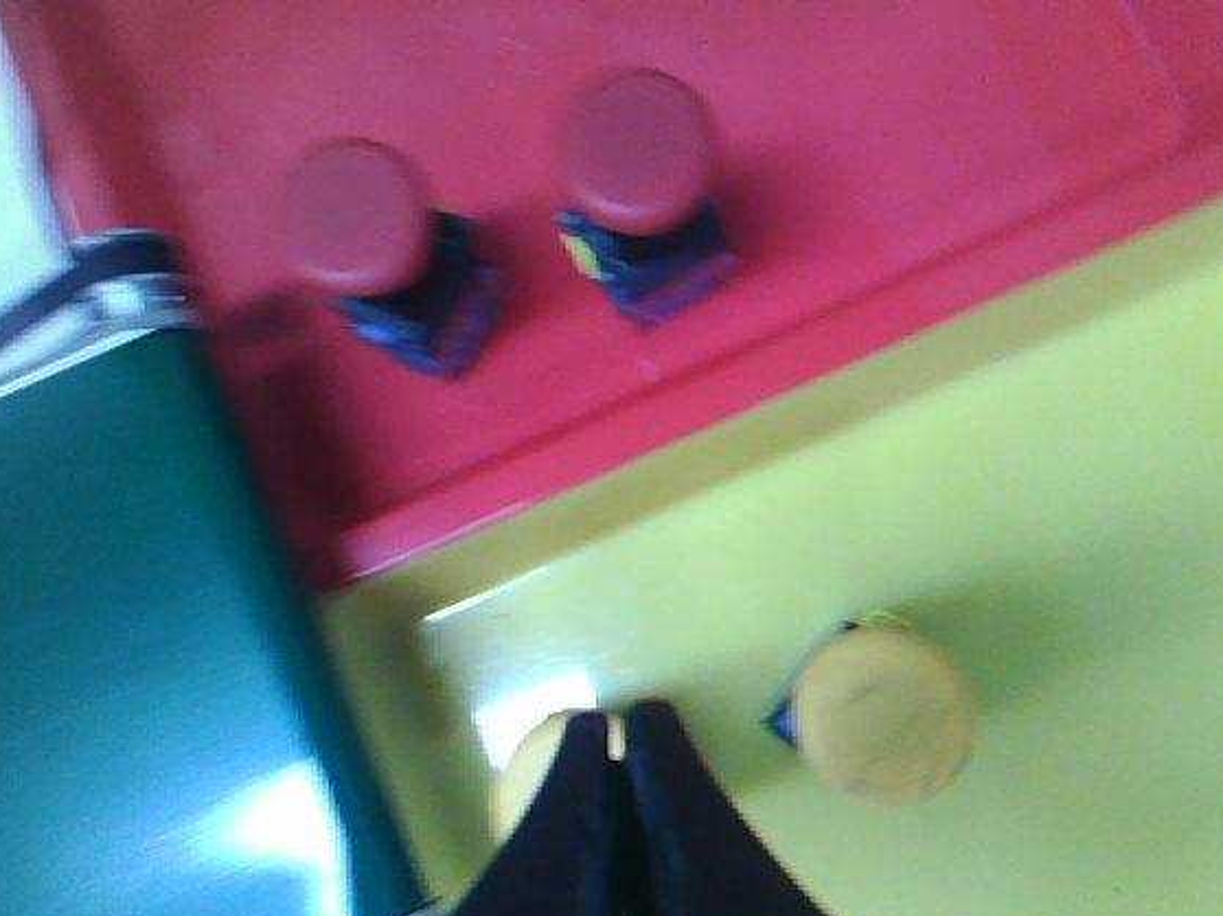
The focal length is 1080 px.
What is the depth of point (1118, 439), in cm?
30.7
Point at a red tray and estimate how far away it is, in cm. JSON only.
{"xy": [930, 152], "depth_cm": 32.2}
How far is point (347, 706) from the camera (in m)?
0.26
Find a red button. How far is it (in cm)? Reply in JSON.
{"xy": [636, 136], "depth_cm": 24.9}
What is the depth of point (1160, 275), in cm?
30.9
